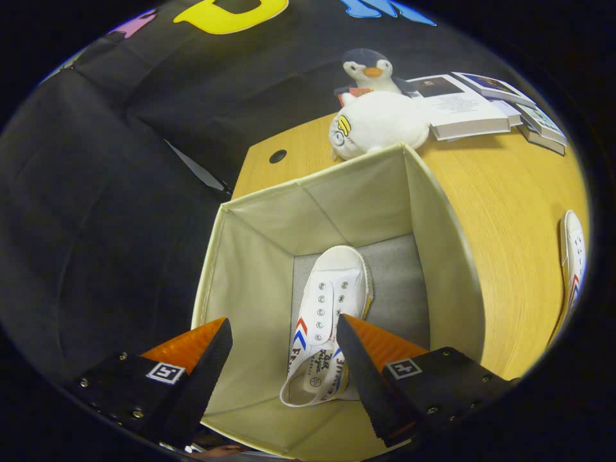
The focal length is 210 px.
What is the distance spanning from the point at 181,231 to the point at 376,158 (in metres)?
0.813

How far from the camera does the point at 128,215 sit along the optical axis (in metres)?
0.541

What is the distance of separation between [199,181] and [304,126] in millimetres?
528

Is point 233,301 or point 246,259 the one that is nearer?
point 233,301

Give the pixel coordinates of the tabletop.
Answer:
(509, 211)

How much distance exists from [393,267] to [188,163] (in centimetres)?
88.9

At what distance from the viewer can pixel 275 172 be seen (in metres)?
0.514

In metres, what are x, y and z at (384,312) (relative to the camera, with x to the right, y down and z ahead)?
(0.105, 0.122, 0.248)

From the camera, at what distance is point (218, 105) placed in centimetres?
54.9

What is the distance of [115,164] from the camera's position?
1.553ft

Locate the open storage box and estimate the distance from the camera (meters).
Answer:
[251, 256], 0.238 meters

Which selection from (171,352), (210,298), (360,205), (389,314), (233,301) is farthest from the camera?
(389,314)

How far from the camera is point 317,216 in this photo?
23.1 cm

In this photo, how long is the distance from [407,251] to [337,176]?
17.0 centimetres

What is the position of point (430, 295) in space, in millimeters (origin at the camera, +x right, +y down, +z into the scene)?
(144, 81, 202)

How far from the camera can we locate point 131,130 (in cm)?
49.9

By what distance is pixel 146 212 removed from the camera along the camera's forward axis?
1.986 ft

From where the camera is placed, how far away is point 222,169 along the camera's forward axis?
84.2 centimetres

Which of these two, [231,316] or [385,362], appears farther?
[231,316]
